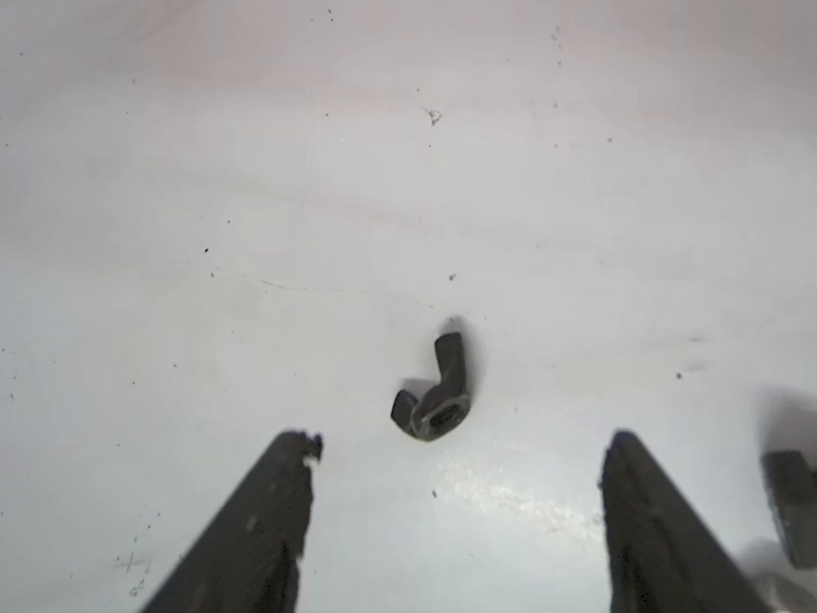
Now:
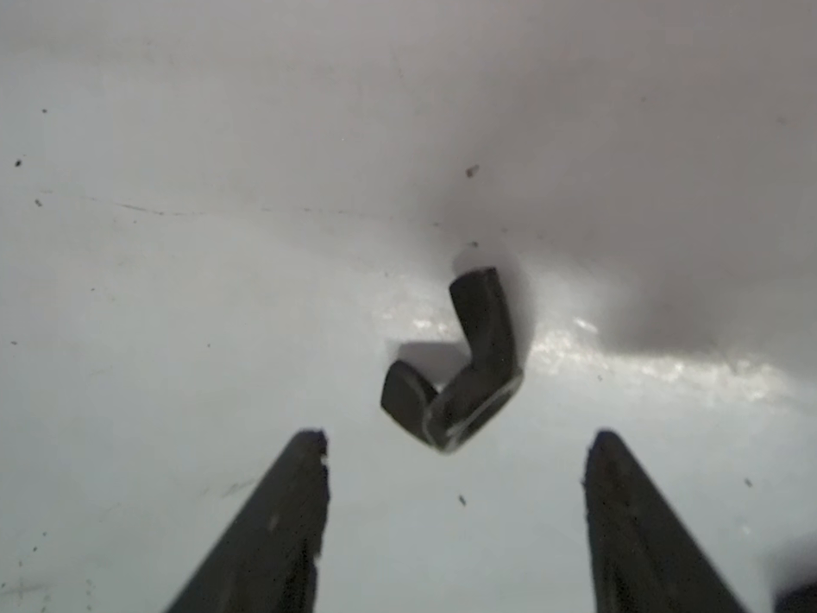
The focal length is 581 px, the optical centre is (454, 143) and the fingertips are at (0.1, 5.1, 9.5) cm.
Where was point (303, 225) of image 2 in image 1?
[359, 300]
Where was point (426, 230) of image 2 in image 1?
[425, 309]
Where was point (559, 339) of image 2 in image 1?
[492, 379]
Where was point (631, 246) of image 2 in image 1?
[530, 326]
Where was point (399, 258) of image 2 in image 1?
[410, 324]
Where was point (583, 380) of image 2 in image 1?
[505, 406]
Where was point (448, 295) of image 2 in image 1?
[433, 348]
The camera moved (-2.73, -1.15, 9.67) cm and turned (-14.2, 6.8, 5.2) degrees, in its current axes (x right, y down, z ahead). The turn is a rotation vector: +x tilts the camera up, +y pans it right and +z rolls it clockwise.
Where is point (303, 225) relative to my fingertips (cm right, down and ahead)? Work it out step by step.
In image 1: (359, 300)
Lens distortion: small, but non-square pixels can throw off triangulation
Depth by eye ≈ 12.3 cm
Right of the camera = (x - centre x) · depth / focal length = (303 - 454) · 12.3 / 581 = -3.2 cm
Down from the camera = (y - centre y) · depth / focal length = (225 - 143) · 12.3 / 581 = 1.7 cm
Offset = (right, down, depth) - fingertips = (-3.2, 1.7, 12.3) - (0.1, 5.1, 9.5) = (-3.3, -3.4, 2.8) cm
If I closed now, would that point be between the fingertips? no
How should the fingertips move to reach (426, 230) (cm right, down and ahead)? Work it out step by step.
In image 1: (425, 309)
Lens distortion: small, but non-square pixels can throw off triangulation
Depth by eye ≈ 11.6 cm
Right of the camera = (x - centre x) · depth / focal length = (426 - 454) · 11.6 / 581 = -0.6 cm
Down from the camera = (y - centre y) · depth / focal length = (230 - 143) · 11.6 / 581 = 1.7 cm
Offset = (right, down, depth) - fingertips = (-0.6, 1.7, 11.6) - (0.1, 5.1, 9.5) = (-0.7, -3.4, 2.1) cm
If I closed now, would that point be between the fingertips? no
